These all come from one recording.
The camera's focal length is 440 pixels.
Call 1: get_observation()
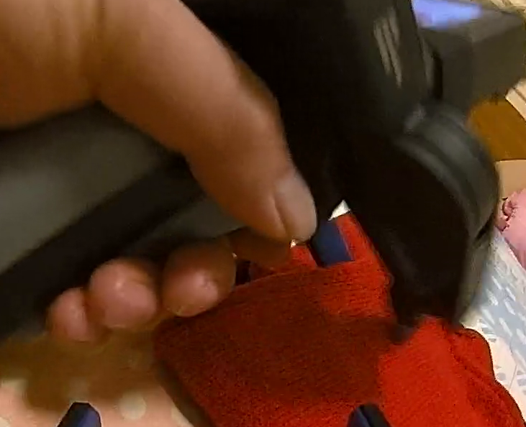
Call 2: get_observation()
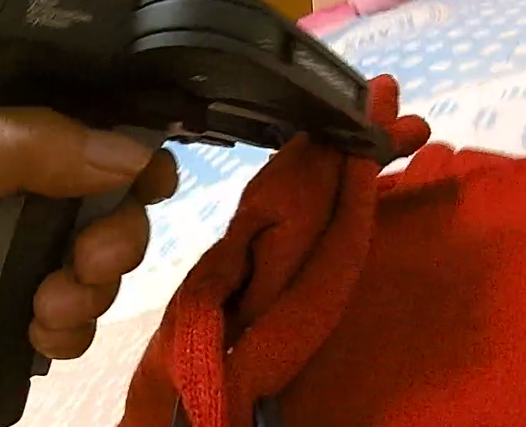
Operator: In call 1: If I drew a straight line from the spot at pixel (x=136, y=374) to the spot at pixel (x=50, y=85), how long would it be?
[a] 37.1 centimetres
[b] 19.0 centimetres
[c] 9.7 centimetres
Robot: c
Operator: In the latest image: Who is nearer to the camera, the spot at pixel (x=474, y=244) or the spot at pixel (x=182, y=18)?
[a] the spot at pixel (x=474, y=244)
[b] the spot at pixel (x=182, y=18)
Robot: b
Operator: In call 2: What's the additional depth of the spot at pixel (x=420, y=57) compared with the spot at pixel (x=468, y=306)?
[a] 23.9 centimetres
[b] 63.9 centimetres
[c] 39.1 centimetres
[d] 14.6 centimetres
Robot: c
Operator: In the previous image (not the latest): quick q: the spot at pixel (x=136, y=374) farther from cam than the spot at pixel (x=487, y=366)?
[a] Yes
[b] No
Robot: b
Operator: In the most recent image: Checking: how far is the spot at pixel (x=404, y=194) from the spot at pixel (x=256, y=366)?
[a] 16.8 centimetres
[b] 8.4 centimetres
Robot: a
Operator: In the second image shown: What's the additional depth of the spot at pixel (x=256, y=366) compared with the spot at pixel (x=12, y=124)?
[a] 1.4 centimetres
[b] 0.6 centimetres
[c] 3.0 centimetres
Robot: c
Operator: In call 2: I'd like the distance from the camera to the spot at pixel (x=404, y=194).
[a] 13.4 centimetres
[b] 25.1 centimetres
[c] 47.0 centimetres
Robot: b
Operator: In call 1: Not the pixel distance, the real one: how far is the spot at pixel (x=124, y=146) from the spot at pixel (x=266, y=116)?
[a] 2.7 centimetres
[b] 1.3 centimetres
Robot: a
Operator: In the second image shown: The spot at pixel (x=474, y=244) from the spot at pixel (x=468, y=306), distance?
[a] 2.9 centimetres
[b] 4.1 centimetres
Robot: b
